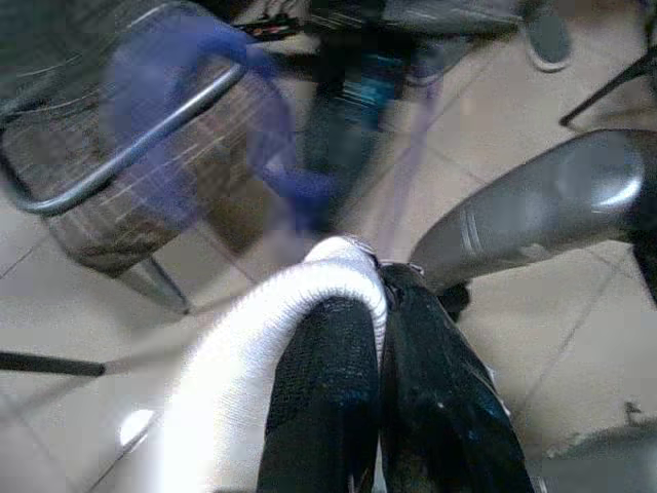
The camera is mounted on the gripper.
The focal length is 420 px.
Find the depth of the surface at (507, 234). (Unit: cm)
The depth is 41.2 centimetres.

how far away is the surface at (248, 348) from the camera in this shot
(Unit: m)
0.079 metres or so.

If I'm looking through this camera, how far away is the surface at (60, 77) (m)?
That's 0.579 metres.

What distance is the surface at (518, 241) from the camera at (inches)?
It's about 16.1 inches away.

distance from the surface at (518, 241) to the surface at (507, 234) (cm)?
It's about 1.3 centimetres.

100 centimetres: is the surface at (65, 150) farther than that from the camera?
Nope

